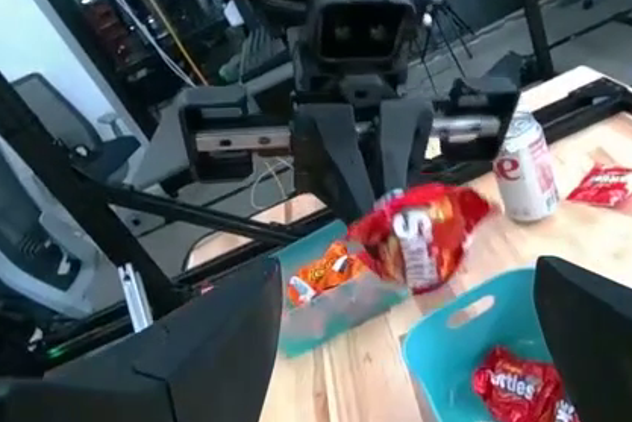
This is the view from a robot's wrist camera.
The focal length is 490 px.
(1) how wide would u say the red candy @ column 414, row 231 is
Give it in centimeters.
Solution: 3.9 cm
